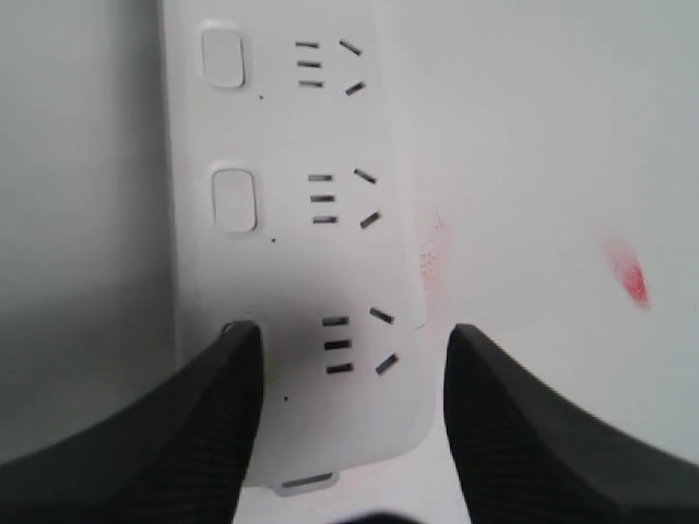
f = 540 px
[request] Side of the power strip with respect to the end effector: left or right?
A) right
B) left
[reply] B
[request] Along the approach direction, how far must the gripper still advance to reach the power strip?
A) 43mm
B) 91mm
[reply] A
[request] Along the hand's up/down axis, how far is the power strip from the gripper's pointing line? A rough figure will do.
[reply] Up 18mm
